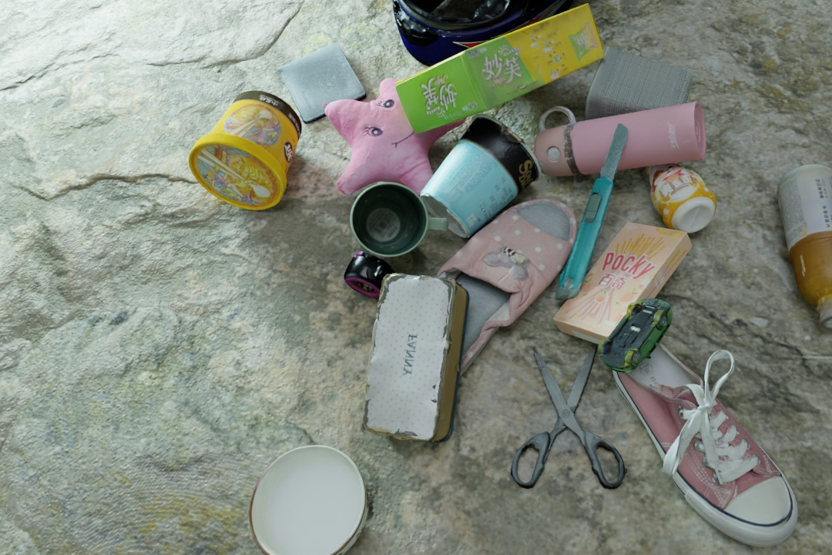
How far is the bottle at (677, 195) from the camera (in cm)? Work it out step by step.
Edges: (651, 199), (716, 199)
Physical size ≈ 7.7 cm
Size in the image = 716 − 651 = 65 px
Focal length ≈ 710 px
Depth = focal length × physical size / size in the image = 710 × 7.7 / 65 = 84.1 cm
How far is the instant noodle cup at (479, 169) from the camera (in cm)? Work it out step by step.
Edges: (517, 136), (446, 229)
Physical size ≈ 14.0 cm
Size in the image = √((517 − 446)² + (229 − 136)²) = 117 px
Depth = focal length × physical size / size in the image = 710 × 14.0 / 117 = 85.0 cm
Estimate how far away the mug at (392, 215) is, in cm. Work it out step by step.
Edges: (349, 220), (446, 220)
Physical size ≈ 11.3 cm
Size in the image = 446 − 349 = 97 px
Depth = focal length × physical size / size in the image = 710 × 11.3 / 97 = 82.7 cm
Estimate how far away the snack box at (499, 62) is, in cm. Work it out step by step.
Edges: (402, 108), (597, 30)
Physical size ≈ 25.7 cm
Size in the image = √((597 − 402)² + (108 − 30)²) = 210 px
Depth = focal length × physical size / size in the image = 710 × 25.7 / 210 = 86.9 cm
